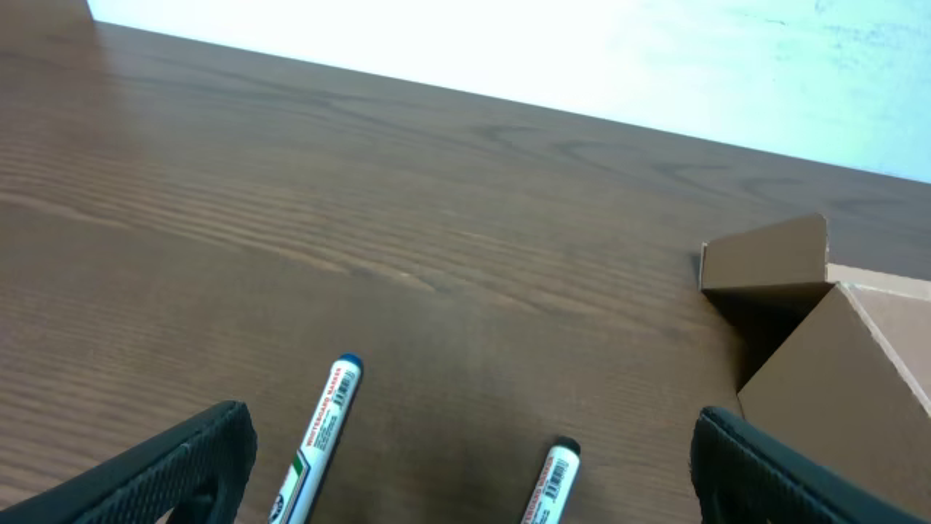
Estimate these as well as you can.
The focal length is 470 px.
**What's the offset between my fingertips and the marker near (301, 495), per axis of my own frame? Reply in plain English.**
For the jaws to reach the marker near (301, 495), they need to travel 7.3 centimetres to the left, 11.0 centimetres down and 6.9 centimetres forward.

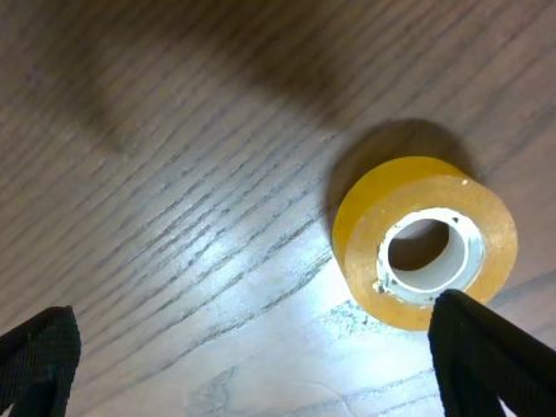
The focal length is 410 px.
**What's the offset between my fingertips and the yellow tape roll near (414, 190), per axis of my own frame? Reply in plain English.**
For the jaws to reach the yellow tape roll, they need to travel 5.2 centimetres to the right, 2.0 centimetres up and 3.8 centimetres forward.

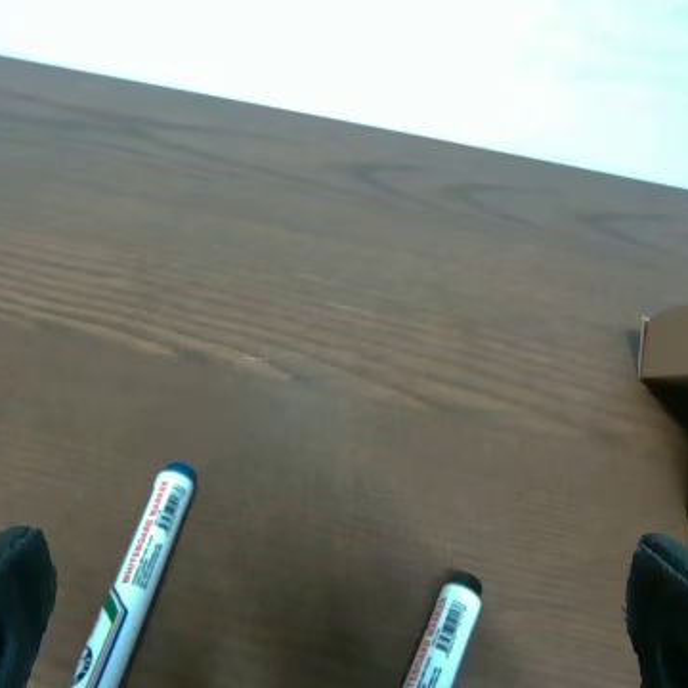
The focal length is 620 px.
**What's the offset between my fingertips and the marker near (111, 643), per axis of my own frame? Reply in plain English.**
For the jaws to reach the marker near (111, 643), they need to travel 7.4 centimetres to the left, 10.7 centimetres down and 7.0 centimetres forward.

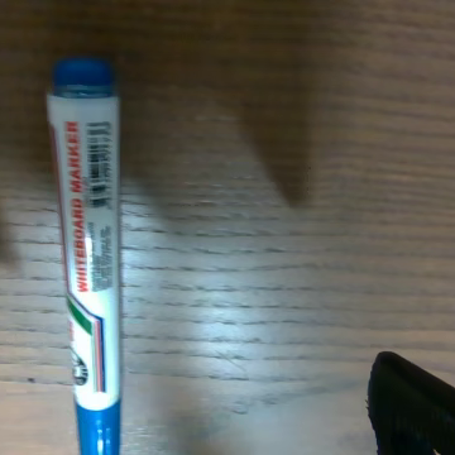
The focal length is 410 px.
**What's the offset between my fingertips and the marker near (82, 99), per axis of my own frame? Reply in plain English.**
For the jaws to reach the marker, they need to travel 1.8 centimetres to the left, 5.8 centimetres up and 2.0 centimetres forward.

